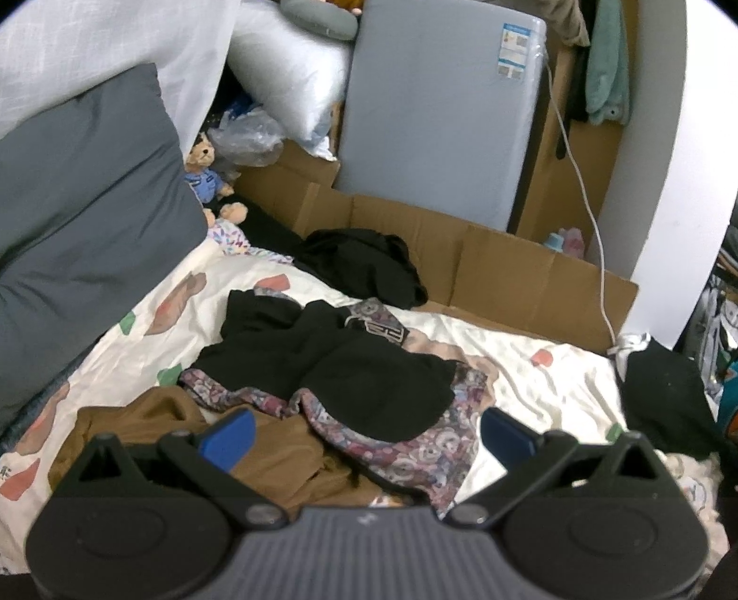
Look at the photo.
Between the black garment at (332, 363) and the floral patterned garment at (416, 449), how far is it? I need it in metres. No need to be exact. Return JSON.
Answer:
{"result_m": 0.18}
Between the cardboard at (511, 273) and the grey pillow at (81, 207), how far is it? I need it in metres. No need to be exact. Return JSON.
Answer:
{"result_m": 0.87}
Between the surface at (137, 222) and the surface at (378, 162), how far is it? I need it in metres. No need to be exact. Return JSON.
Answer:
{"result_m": 0.56}
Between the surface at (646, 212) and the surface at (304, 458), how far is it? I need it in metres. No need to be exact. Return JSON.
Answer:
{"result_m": 0.85}
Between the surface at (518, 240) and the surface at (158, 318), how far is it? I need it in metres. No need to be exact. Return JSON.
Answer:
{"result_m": 0.76}
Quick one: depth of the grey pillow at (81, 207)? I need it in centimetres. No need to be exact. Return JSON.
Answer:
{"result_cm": 41}
